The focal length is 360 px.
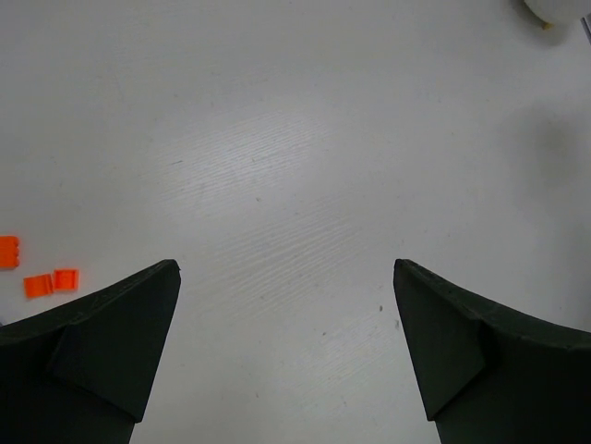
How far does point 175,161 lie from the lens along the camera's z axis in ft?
1.084

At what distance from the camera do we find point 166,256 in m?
0.317

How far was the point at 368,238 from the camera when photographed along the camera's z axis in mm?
394

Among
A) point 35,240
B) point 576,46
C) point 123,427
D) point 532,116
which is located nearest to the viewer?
point 123,427

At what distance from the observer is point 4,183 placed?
28.1cm

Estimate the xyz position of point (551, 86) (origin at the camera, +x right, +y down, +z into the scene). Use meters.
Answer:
(0.388, -0.215, 0.547)

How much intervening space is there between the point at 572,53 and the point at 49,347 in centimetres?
77.0

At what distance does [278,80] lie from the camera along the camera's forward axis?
38.0cm

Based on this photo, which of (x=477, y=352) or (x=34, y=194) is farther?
(x=34, y=194)

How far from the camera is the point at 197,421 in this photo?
0.308 m

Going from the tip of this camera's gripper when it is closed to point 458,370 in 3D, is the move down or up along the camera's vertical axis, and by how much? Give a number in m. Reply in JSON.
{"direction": "down", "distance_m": 0.020}

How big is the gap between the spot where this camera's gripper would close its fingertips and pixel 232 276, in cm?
19.6

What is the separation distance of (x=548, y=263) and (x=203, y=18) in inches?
20.71

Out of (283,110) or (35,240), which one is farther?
(283,110)

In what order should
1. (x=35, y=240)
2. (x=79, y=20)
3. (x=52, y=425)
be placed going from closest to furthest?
(x=52, y=425), (x=35, y=240), (x=79, y=20)

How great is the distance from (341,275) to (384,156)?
147mm

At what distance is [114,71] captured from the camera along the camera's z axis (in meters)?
0.321

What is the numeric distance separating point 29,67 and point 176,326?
249mm

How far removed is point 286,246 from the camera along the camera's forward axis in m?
0.359

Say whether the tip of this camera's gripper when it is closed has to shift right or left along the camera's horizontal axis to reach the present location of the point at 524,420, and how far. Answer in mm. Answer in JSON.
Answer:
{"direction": "right", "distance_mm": 48}

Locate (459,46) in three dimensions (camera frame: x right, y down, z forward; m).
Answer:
(0.219, -0.245, 0.486)

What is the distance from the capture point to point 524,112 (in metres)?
0.516

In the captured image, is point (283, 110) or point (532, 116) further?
point (532, 116)

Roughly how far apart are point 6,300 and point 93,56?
215 millimetres

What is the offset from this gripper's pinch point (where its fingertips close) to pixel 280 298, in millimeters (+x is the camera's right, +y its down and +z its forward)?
(-11, 52, 200)

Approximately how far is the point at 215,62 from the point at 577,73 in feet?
1.903

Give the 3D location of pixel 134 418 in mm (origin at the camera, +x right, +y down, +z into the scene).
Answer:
(-51, 59, 110)
